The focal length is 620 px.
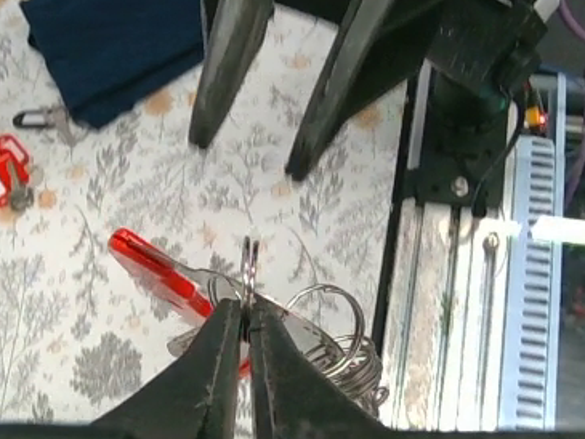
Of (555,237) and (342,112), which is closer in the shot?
(342,112)

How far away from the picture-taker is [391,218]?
54.8 cm

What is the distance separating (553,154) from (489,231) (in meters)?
0.093

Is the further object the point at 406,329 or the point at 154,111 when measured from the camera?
the point at 154,111

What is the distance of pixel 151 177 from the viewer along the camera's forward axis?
580 millimetres

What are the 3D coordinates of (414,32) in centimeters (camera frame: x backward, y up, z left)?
(-17.0, 5.0, -3.2)

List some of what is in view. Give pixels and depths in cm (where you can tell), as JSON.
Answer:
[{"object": "dark navy folded cloth", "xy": [122, 24], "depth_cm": 62.8}, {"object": "small silvery keyring", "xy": [249, 261]}, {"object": "red tag", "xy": [156, 265], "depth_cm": 16.8}]

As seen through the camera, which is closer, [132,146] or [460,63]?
[460,63]

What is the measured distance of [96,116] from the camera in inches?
23.66

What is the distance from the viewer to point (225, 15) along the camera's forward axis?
13.7 centimetres

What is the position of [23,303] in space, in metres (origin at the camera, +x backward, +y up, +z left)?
(-0.540, -0.075, 0.241)

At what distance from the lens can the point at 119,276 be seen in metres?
0.542

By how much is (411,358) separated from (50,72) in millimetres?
444

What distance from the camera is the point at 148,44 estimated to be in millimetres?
617

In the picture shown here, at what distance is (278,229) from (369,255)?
0.268ft

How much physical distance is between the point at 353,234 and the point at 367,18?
1.325 ft

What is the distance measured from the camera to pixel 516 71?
0.448 metres

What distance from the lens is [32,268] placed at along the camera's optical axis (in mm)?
553
